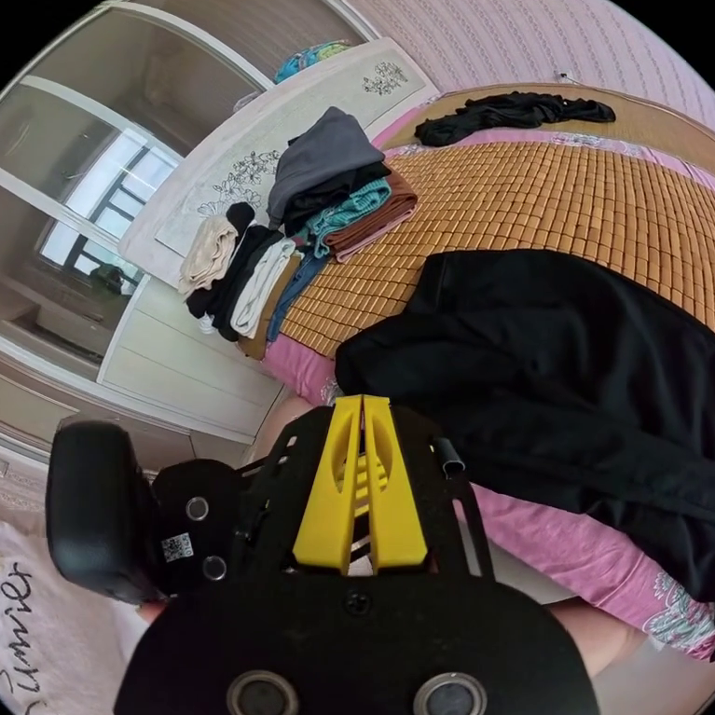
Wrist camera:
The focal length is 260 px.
Checking: how far is pixel <275, 363> from my camera right now (m)? No need to be exact.
=> 0.60
Of pixel <250, 301> and pixel <391, 296>, which lies nearer to the camera?
=> pixel <391, 296>
camera to pixel <215, 370> distance pls
[m] No need to be exact.
=> 1.00
